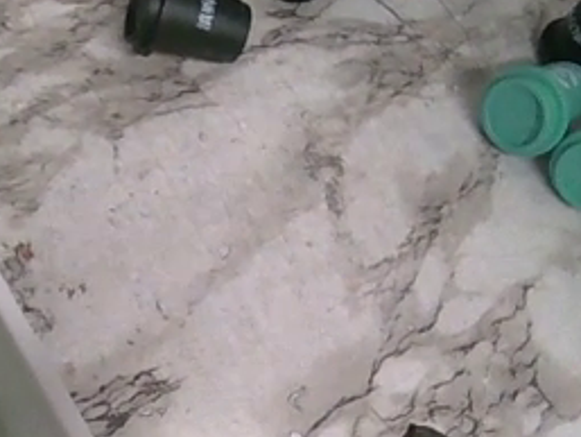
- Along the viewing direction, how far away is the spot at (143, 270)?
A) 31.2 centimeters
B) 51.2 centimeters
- A)
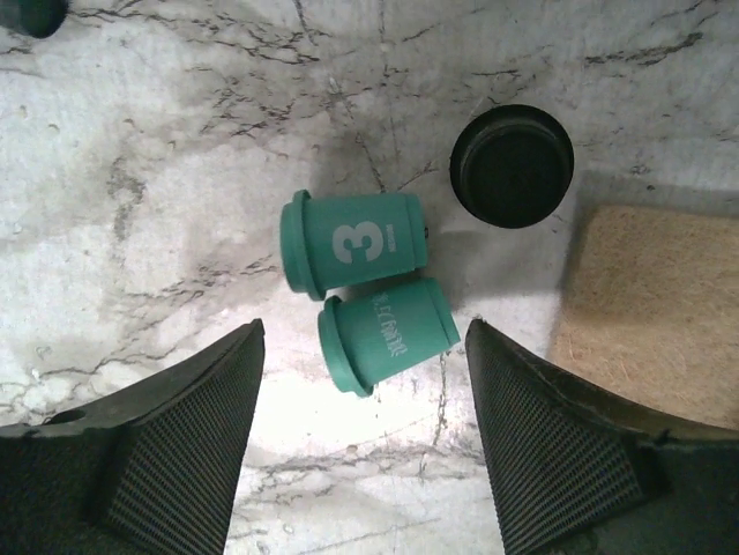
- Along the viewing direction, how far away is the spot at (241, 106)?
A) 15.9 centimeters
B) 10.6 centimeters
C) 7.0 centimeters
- A)
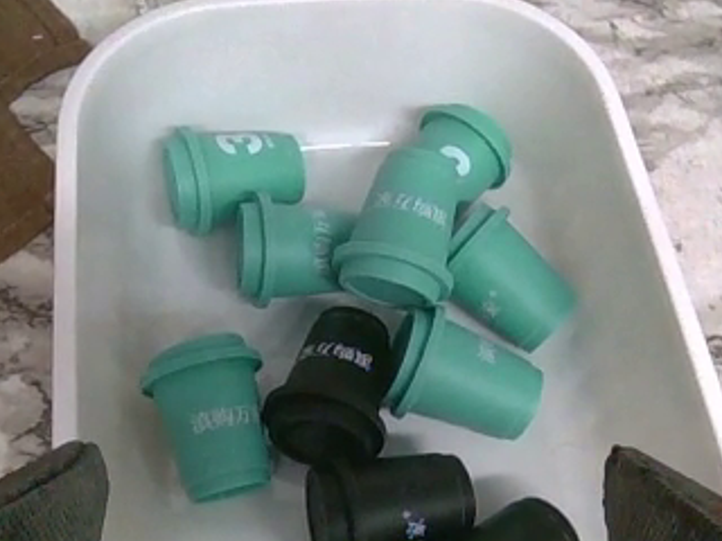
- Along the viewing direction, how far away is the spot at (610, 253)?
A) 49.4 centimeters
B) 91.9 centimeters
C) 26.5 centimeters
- C)
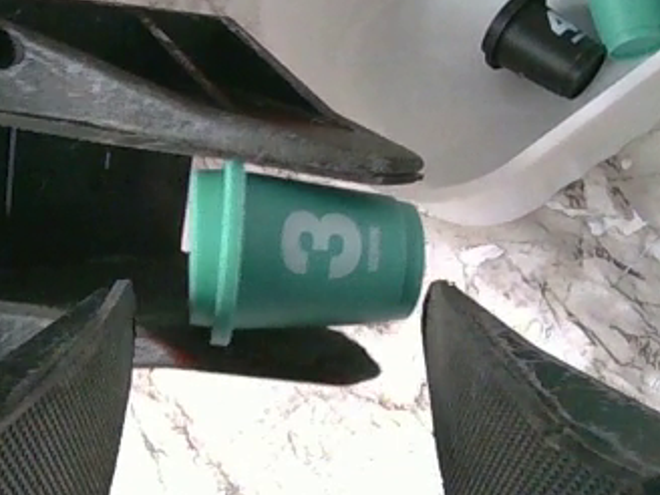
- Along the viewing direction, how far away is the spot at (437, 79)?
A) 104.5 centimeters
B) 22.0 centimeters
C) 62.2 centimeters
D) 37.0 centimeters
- D)
